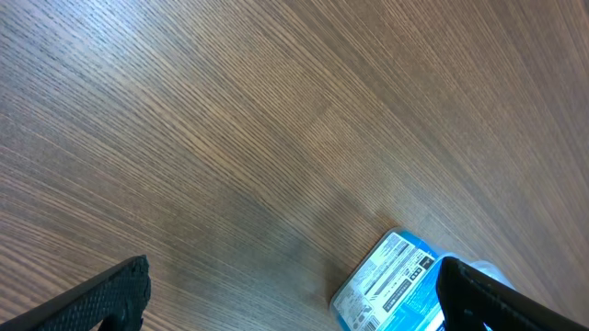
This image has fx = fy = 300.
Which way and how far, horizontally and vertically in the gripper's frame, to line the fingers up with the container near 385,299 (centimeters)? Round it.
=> right by 8 cm, then down by 15 cm
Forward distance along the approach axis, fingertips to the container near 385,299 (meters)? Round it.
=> 0.11 m
